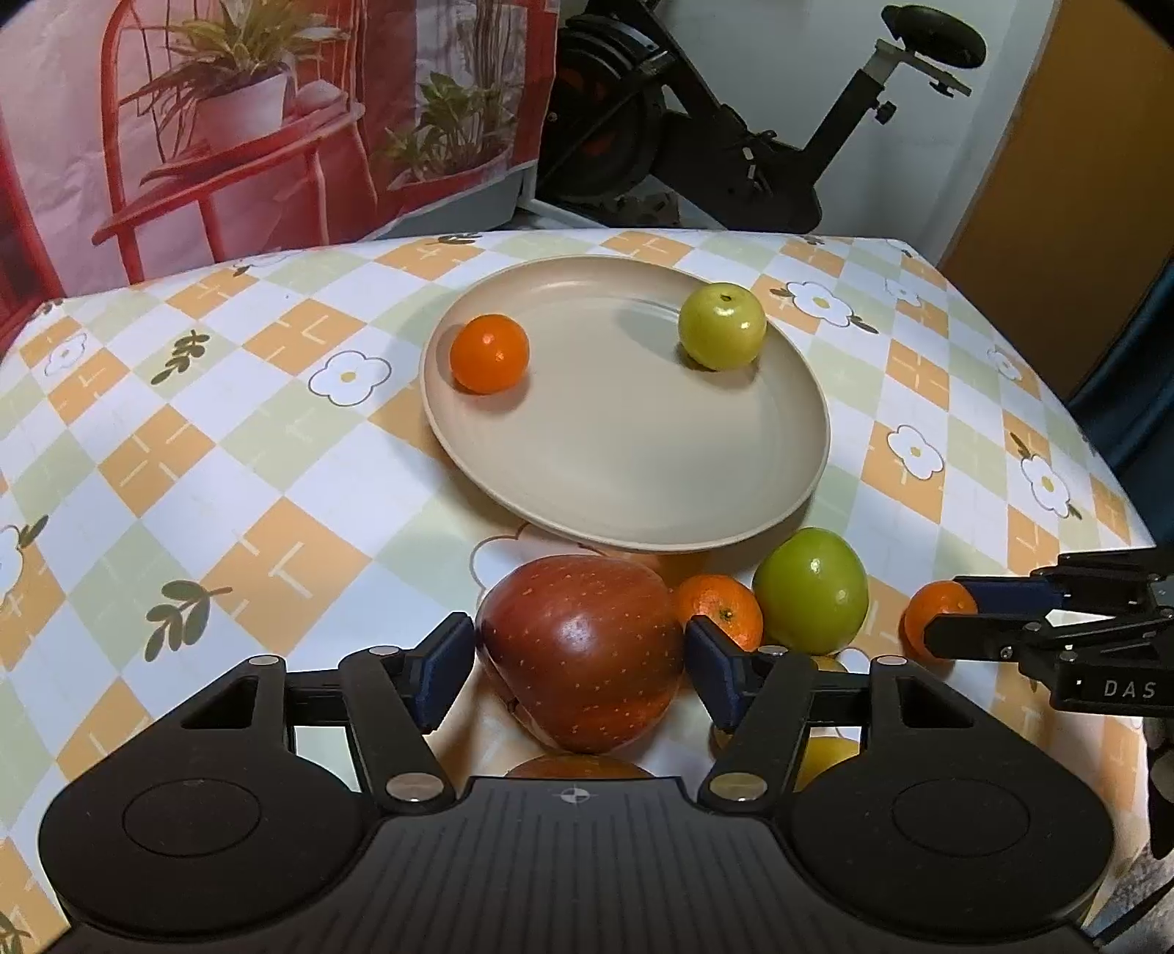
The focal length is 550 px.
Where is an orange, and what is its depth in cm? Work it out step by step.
Position in the image: (491, 349)
Edge pixels: (489, 314), (489, 393)
Apparent size = 393 - 314 = 79 px
Physical size ~ 3.7 cm
Distance from the camera = focal length * physical size / apparent size = 550 * 3.7 / 79 = 25.8 cm
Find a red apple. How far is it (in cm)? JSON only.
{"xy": [580, 637], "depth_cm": 13.1}
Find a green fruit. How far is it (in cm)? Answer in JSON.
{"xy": [813, 584], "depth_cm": 18.0}
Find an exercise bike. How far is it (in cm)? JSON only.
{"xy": [613, 133], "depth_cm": 107.4}
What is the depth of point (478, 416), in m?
0.248
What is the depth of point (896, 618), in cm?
22.0
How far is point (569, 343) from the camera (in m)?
0.288
